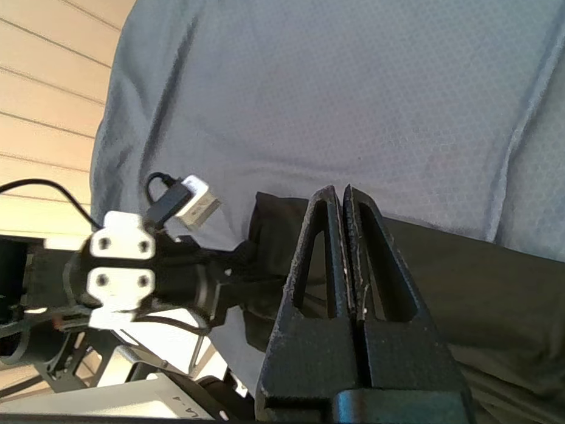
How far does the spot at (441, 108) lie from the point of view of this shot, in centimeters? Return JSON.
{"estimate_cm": 36.3}
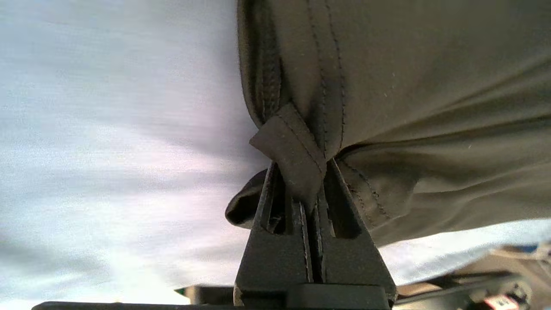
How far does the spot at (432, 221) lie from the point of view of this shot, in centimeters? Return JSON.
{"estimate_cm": 22.5}
